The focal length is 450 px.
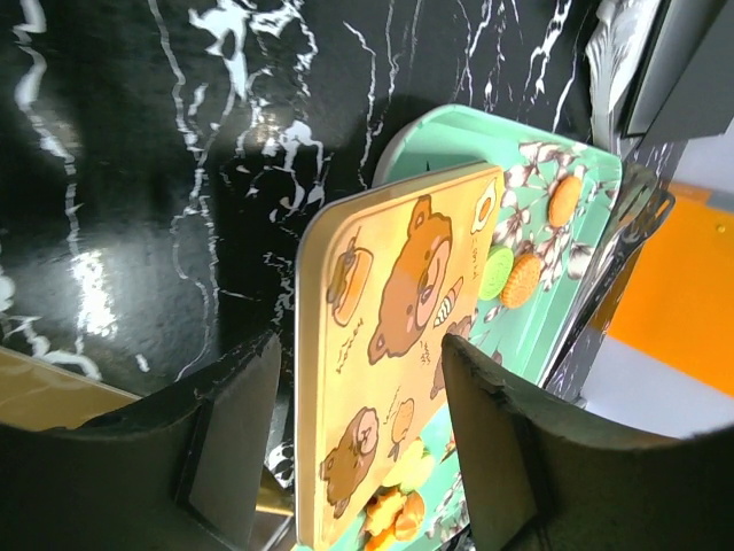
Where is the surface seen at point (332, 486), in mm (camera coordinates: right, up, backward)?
(-17, -98, -211)

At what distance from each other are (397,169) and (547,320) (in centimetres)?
30.2

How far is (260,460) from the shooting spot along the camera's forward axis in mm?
123

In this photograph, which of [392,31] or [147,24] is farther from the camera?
[392,31]

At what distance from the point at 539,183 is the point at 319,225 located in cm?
24.5

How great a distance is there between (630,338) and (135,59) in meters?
0.750

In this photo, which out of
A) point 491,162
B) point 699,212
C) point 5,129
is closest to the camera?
point 5,129

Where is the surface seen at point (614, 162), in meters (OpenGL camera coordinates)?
(0.214, 0.102, -0.387)

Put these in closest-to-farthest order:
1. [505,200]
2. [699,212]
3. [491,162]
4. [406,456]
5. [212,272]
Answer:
[212,272]
[491,162]
[505,200]
[406,456]
[699,212]

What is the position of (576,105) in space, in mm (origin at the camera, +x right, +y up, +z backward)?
(159, 134, -339)

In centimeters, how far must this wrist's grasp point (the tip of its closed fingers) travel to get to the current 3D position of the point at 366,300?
4.0

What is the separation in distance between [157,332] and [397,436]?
156 mm

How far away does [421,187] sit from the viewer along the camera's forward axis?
198 mm

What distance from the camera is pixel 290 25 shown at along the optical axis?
17.3cm

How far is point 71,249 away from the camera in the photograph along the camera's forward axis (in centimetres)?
15.6

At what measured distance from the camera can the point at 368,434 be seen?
234mm

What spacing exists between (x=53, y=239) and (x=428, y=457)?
13.55 inches

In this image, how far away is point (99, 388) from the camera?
17.6 cm

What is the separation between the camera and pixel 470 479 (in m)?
0.110

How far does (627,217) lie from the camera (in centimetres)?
43.3

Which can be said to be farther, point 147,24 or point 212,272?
point 212,272

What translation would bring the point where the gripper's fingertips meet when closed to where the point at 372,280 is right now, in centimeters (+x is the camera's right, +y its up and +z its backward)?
(0.3, 1.9, -3.7)

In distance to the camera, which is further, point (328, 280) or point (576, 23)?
point (576, 23)

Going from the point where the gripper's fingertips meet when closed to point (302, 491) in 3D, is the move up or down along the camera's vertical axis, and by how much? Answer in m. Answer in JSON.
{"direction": "down", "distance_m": 0.077}

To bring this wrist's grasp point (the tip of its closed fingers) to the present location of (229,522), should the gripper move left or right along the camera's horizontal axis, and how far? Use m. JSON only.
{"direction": "left", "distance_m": 0.028}

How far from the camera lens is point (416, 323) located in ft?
0.808

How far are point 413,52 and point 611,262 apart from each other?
13.97 inches
